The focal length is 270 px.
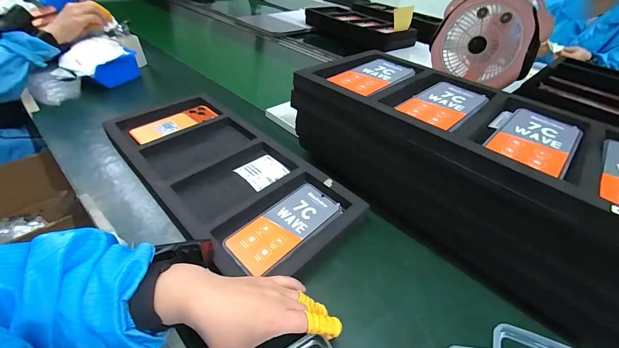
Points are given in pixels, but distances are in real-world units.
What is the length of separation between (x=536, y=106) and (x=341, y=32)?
0.994 metres

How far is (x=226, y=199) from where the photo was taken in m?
0.418

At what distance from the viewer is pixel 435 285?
352mm

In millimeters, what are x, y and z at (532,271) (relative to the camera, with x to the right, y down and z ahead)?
(248, 109, 304)

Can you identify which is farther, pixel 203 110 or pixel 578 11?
pixel 578 11

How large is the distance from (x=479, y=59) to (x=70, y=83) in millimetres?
1095

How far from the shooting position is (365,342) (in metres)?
0.300

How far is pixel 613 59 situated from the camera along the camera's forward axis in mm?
1113

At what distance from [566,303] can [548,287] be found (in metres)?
0.021

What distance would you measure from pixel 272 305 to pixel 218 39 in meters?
1.177

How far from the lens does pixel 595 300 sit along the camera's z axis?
0.899ft

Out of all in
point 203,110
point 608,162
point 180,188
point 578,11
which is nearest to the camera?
point 608,162

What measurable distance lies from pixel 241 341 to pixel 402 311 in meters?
0.192

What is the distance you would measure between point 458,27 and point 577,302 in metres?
0.743

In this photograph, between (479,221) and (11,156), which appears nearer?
(479,221)

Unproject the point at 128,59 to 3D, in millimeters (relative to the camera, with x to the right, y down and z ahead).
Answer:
(-456, -288, 688)

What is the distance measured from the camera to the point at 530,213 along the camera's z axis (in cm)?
27.5

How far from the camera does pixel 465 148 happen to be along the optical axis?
11.27 inches

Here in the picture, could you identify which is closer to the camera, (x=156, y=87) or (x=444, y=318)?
(x=444, y=318)

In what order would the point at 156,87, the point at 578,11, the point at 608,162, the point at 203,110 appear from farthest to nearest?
the point at 578,11 > the point at 156,87 > the point at 203,110 > the point at 608,162

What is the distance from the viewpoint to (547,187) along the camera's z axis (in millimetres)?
252

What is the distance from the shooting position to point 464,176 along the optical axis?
304 mm

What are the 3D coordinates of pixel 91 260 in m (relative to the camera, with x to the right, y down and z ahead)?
(-0.204, 0.081, 0.257)
